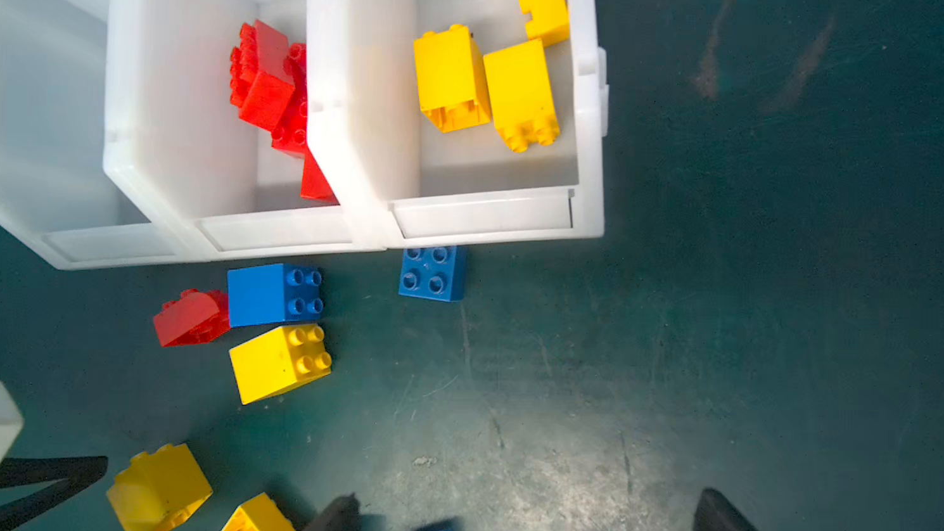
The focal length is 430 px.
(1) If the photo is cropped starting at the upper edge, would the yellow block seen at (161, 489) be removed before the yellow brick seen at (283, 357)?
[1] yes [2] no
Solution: [2] no
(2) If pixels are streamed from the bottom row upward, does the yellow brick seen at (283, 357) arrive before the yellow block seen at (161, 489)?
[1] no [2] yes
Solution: [1] no
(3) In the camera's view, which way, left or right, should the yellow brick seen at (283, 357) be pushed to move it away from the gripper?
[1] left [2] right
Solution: [1] left
